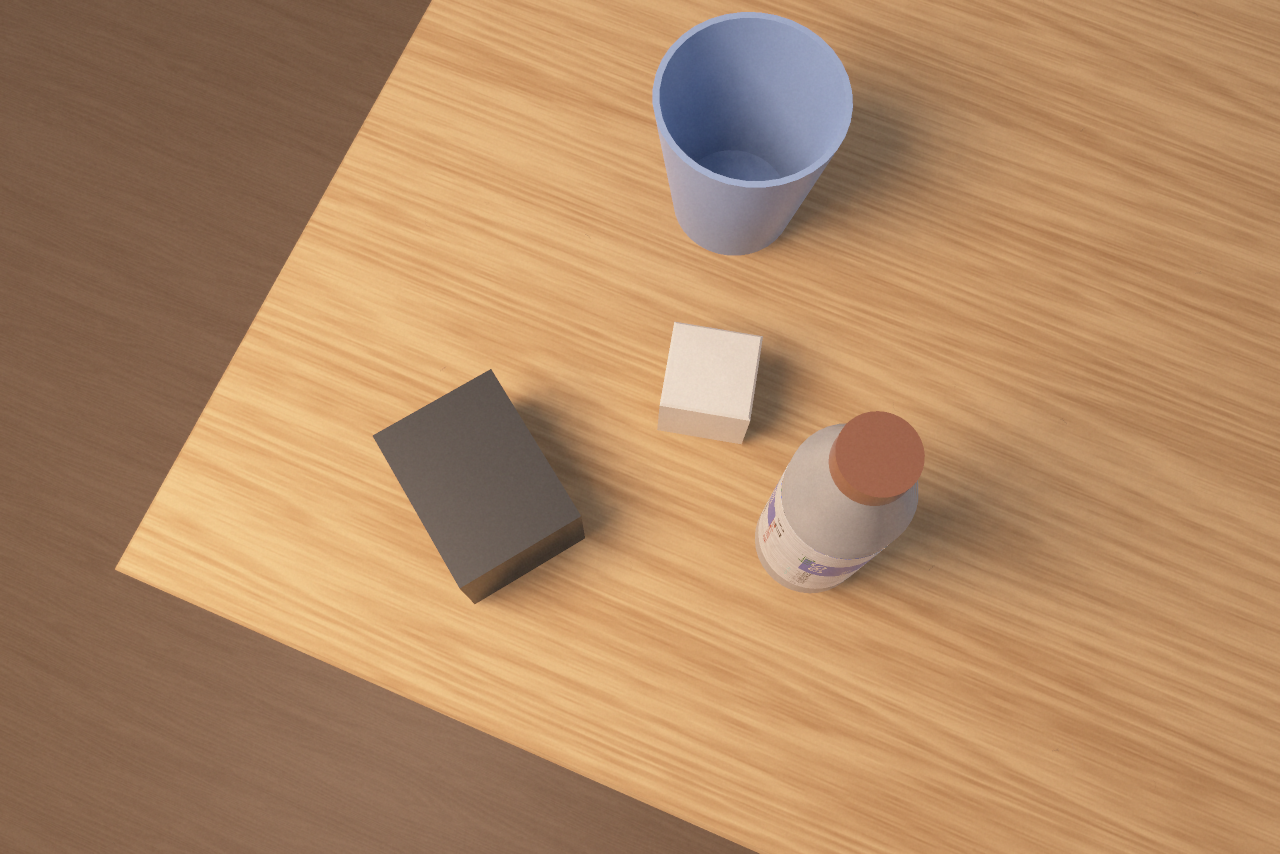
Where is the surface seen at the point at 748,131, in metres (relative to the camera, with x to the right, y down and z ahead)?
(0.054, -0.148, 0.561)

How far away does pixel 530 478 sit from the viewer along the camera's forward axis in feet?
1.569

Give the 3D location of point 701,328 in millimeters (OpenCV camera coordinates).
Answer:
(28, -45, 508)

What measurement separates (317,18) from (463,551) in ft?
3.686

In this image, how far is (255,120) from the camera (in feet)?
4.419

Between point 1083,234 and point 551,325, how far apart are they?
0.273 metres

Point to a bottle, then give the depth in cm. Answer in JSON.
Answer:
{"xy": [840, 501], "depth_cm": 39.3}

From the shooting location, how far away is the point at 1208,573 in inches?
20.51

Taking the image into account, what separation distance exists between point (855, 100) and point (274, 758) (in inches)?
35.10

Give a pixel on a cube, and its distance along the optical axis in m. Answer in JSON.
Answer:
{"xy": [709, 383], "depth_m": 0.501}

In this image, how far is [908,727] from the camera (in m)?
0.499

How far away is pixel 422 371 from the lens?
0.544 metres

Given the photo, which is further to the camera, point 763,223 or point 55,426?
point 55,426

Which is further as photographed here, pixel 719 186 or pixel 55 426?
pixel 55 426

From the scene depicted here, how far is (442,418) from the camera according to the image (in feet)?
1.592

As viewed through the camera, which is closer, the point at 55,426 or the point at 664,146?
the point at 664,146

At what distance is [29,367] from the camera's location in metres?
1.255

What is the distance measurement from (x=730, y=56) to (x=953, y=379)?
7.35 inches

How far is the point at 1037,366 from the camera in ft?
1.801
